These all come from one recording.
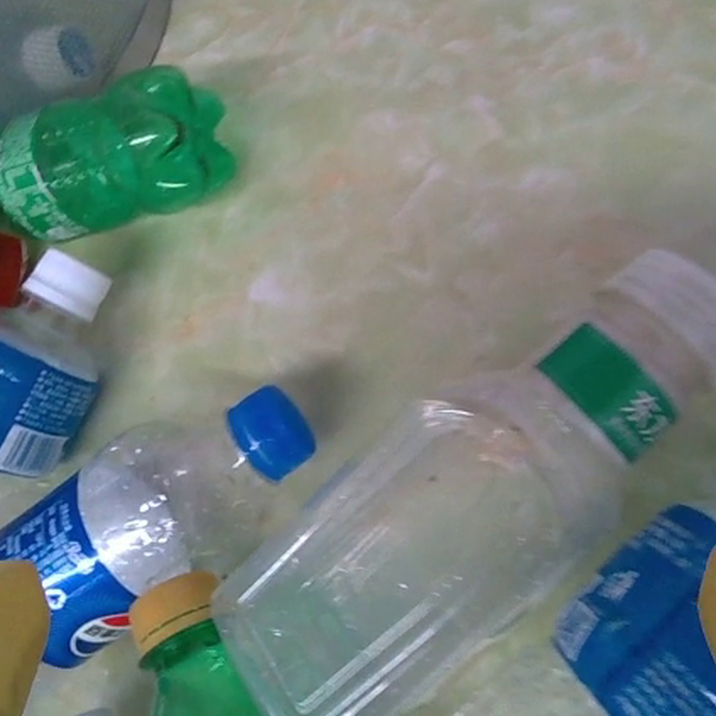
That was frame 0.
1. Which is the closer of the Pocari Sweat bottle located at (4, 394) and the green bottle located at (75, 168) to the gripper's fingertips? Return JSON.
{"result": "Pocari Sweat bottle"}
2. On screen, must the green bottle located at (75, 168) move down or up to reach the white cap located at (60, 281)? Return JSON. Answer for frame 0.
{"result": "down"}
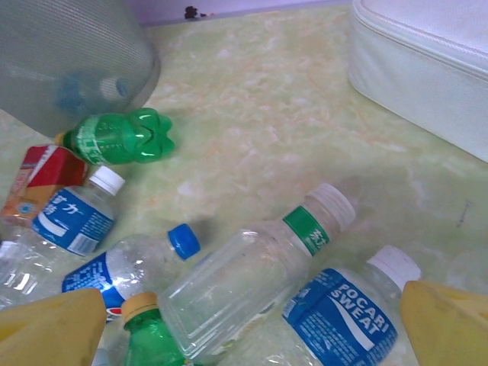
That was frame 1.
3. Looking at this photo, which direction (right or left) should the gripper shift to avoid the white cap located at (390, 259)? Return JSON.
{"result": "left"}
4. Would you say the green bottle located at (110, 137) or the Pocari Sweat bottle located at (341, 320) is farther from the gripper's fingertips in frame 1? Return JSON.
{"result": "green bottle"}
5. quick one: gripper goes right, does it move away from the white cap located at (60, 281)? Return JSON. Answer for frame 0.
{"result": true}
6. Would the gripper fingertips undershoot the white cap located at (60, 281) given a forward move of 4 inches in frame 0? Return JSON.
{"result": true}
